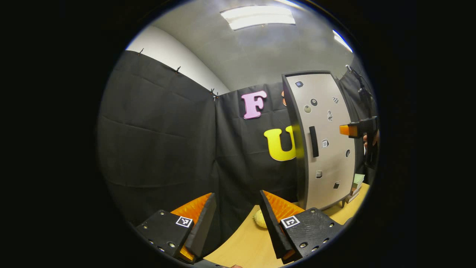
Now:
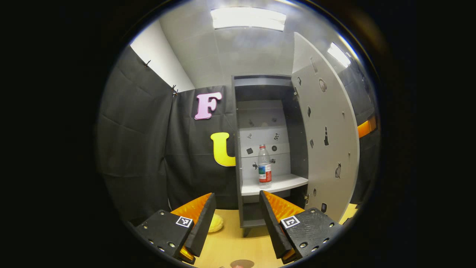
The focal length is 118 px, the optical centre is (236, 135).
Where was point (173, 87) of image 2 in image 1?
[212, 90]
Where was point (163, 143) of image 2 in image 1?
[214, 145]
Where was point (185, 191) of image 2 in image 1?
[238, 191]
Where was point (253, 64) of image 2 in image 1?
[280, 59]
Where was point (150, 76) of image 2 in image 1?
[185, 82]
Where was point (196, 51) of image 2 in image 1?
[221, 53]
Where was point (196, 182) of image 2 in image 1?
[251, 180]
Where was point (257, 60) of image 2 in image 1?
[283, 55]
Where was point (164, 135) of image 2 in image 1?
[213, 137]
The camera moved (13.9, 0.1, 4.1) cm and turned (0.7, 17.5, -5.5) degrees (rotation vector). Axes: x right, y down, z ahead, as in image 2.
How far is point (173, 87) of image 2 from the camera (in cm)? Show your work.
Match in image 1: (212, 90)
Lens distortion: too large to triangulate
Depth by eye ≈ 130.9 cm
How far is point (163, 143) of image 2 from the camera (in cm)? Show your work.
Match in image 1: (214, 145)
Lens distortion: too large to triangulate
Depth by eye ≈ 101.6 cm
